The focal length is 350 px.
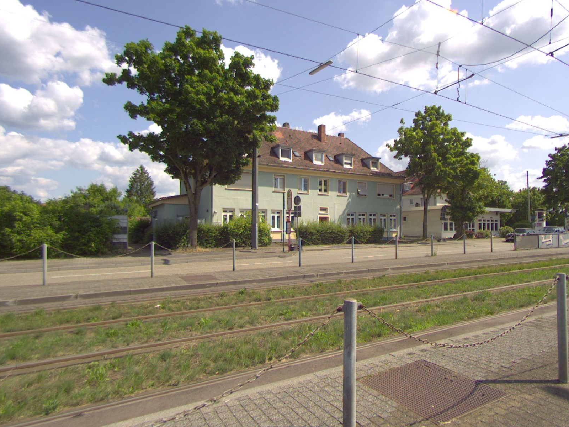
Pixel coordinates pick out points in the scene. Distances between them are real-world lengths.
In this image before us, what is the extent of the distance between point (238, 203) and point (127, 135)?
1130 cm

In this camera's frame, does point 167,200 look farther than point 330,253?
Yes

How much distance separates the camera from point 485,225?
49.8m

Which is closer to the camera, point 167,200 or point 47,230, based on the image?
point 47,230

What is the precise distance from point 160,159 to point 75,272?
8068 mm

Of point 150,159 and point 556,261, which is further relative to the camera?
point 150,159

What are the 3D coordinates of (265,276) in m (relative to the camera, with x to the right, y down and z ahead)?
(-0.51, 1.64, 9.51)

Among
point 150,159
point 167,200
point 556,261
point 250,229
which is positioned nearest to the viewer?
point 556,261

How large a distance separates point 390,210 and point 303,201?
10.7 metres

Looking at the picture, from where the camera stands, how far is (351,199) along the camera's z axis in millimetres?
33609

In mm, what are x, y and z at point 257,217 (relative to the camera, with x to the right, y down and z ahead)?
(-1902, 290, 24889)

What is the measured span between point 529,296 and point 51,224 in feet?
63.1

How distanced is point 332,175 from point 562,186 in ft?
108

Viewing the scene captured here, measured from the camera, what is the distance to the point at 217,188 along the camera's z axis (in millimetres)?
27331

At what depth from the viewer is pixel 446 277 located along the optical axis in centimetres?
996

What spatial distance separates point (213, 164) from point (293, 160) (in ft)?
39.7

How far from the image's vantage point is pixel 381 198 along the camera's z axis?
35.5m

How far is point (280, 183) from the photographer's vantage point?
107 feet

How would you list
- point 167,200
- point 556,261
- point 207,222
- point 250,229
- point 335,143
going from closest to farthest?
point 556,261, point 250,229, point 207,222, point 167,200, point 335,143

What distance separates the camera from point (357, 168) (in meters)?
34.1

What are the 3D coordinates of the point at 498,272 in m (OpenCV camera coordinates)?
(6.65, 1.77, 10.65)

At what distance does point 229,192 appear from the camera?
27716mm

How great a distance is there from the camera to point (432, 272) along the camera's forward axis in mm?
11059
